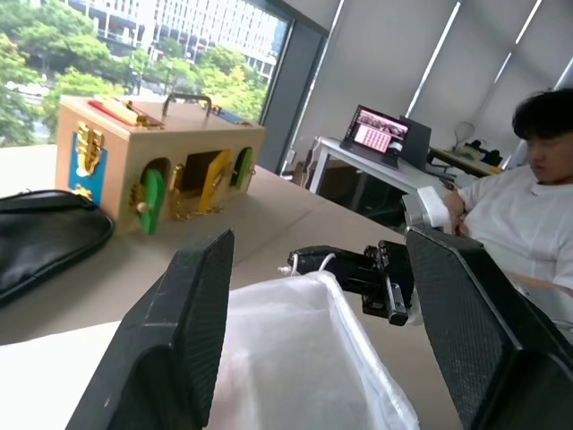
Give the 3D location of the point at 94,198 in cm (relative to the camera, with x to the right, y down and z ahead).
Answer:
(-23.1, -2.3, 41.8)

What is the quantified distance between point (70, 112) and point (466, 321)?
0.454 metres

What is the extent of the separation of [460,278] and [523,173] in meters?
1.268

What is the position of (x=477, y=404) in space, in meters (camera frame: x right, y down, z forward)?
(0.036, 0.035, 0.065)

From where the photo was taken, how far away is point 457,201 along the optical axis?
1.262 metres

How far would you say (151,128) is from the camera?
392 millimetres

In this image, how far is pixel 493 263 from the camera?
0.071m

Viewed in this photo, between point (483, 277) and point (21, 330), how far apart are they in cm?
33.4

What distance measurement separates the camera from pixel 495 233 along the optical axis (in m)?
1.067

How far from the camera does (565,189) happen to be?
96.3 cm

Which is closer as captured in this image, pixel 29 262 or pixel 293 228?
pixel 29 262

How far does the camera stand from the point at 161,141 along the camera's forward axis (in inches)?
15.83

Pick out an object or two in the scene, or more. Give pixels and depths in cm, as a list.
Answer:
- laptop (381, 133): 174.1 cm
- seated person (528, 215): 100.8 cm

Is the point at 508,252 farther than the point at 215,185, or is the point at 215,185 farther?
the point at 508,252

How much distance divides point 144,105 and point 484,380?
48.3 cm

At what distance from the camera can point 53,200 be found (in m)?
0.378

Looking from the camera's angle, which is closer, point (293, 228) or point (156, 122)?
point (156, 122)

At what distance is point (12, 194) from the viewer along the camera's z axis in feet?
1.232
